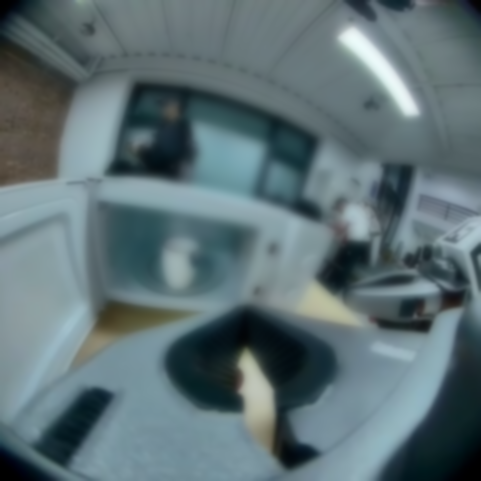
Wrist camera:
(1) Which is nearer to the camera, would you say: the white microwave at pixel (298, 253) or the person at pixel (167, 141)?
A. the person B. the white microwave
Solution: B
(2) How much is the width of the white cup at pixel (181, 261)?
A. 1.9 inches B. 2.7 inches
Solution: B
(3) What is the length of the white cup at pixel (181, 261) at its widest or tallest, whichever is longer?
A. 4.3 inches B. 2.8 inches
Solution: A
